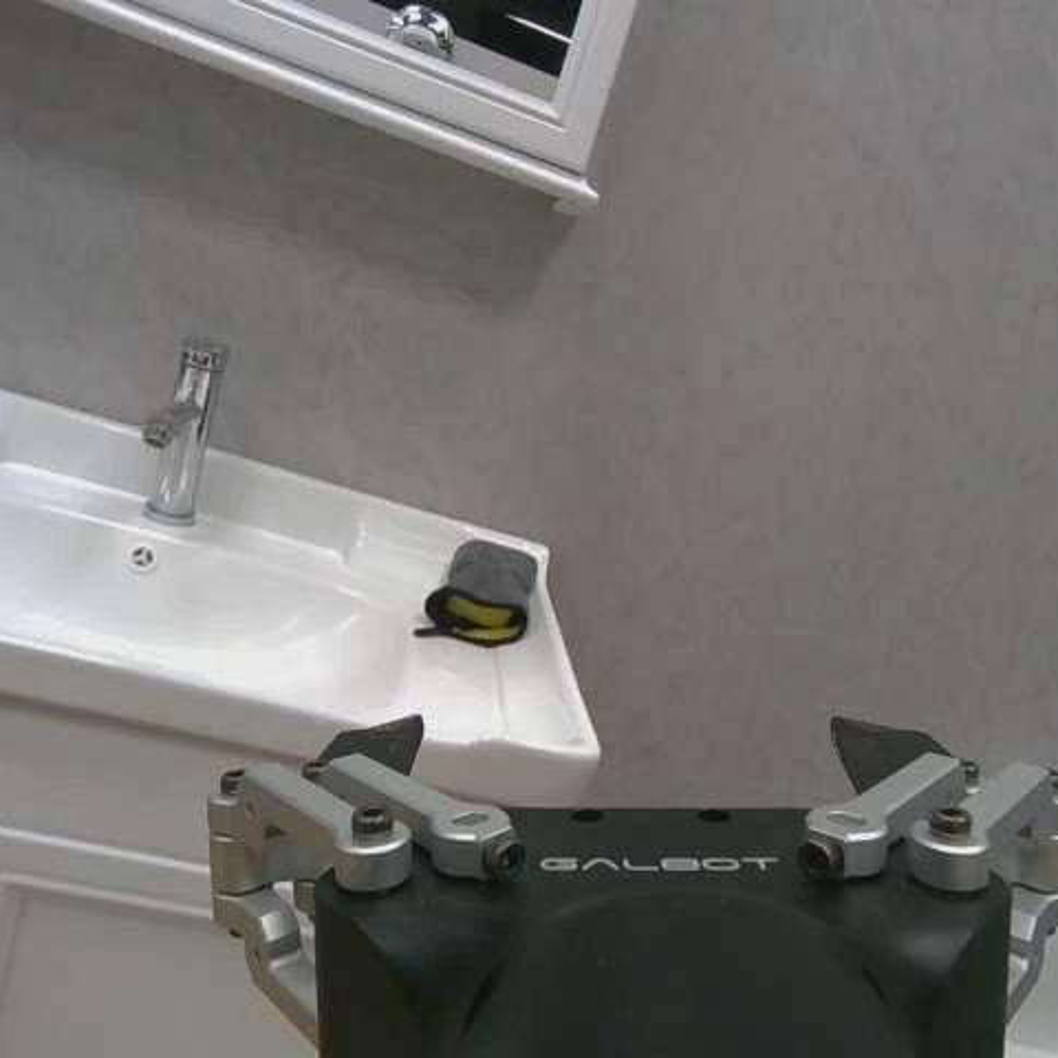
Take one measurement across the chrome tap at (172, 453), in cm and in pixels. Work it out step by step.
Actual size ≈ 19.2 cm
Edge pixels: (158, 521), (196, 338)
Size in pixels = √((196 − 158)² + (521 − 338)²) = 187 px
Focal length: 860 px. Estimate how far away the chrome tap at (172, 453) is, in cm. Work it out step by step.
Distance from the camera = focal length × actual size ÷ size in pixels = 860 × 19.2 ÷ 187 = 88.3 cm
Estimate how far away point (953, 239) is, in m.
0.970
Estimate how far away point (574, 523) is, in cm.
101.5
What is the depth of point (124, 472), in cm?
89.2
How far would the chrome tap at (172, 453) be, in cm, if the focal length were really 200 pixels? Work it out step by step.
Distance from the camera = focal length × actual size ÷ size in pixels = 200 × 19.2 ÷ 187 = 20.5 cm
